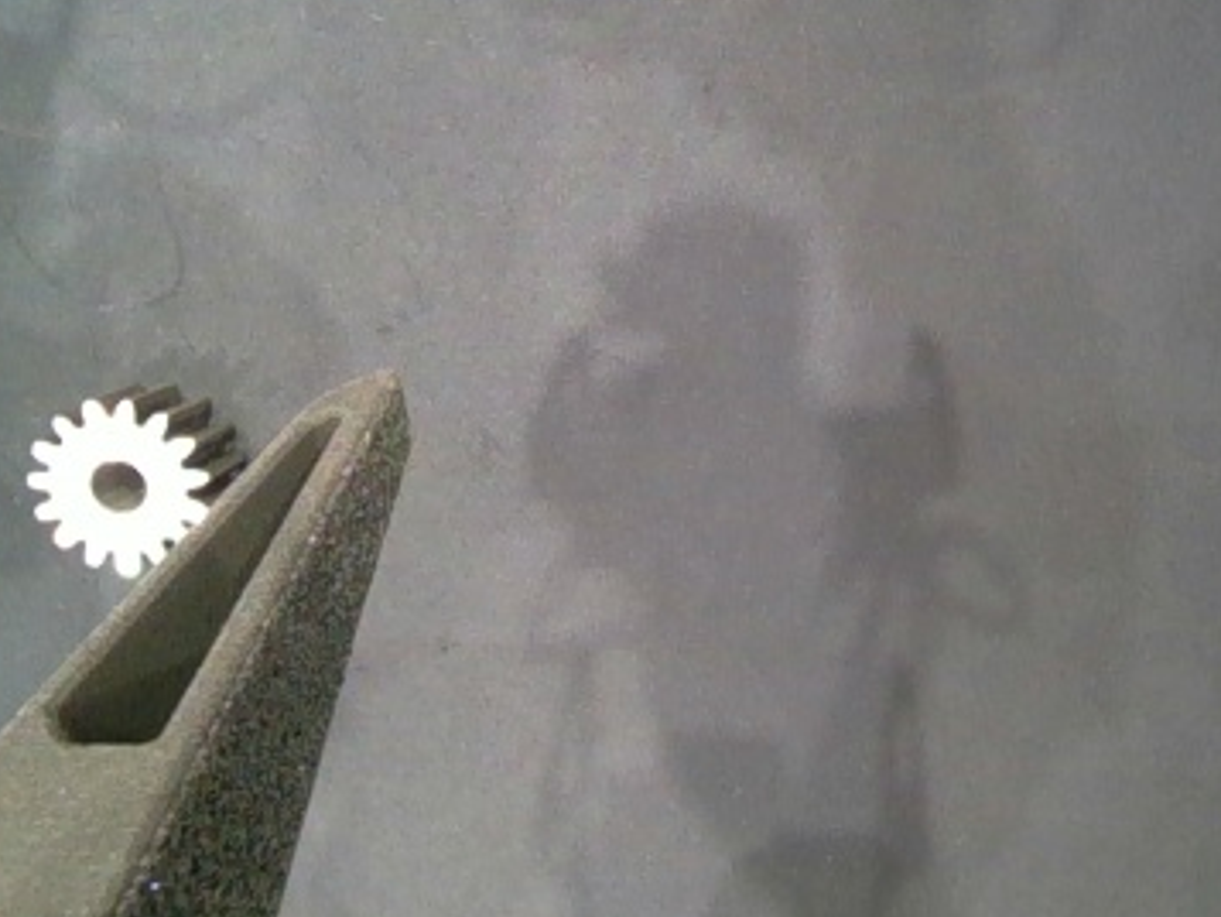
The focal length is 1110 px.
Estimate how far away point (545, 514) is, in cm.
34.9
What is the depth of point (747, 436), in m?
0.346
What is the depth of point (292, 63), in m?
0.316
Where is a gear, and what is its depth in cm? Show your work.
Position in the image: (141, 460)
Endpoints: (55, 541), (195, 401)
Span in the image = sqrt((195 - 55)^2 + (541 - 401)^2) = 198 px
Actual span ≈ 5.4 cm
Depth = focal length * actual span / span in the image = 1110 * 5.4 / 198 = 30.3 cm
